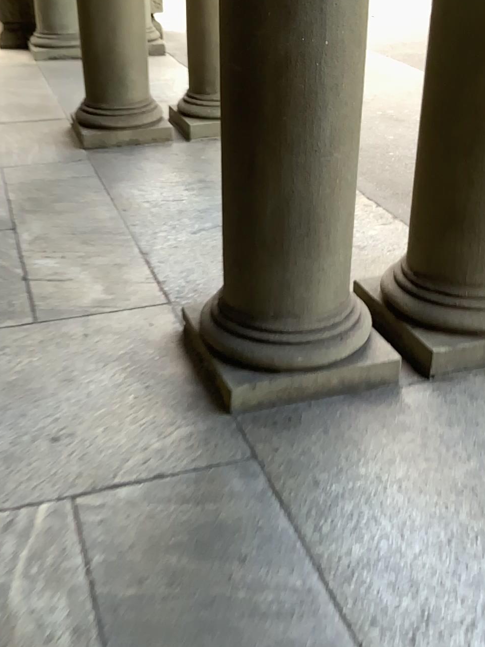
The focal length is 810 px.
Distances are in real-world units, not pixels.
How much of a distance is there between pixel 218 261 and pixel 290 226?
1.06 metres

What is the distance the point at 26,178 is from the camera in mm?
4391

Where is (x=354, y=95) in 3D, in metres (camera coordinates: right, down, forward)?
(0.31, -0.63, 2.19)

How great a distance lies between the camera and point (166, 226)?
3781 millimetres

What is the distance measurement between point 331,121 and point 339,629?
1.28 metres

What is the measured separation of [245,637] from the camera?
1.74m

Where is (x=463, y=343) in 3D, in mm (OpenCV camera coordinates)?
(723, 65, 2661)

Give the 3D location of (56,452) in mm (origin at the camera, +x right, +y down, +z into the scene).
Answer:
(-524, 365, 2287)

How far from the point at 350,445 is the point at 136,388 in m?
0.71

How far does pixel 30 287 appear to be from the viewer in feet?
10.5

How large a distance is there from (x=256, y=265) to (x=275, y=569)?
90 centimetres

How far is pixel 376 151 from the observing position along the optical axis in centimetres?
462

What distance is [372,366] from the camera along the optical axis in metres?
2.58

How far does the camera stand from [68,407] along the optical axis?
8.15 feet

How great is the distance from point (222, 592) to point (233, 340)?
84cm

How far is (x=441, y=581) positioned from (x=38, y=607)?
35.9 inches

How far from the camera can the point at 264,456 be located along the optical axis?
89.9 inches

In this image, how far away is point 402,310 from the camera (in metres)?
2.74
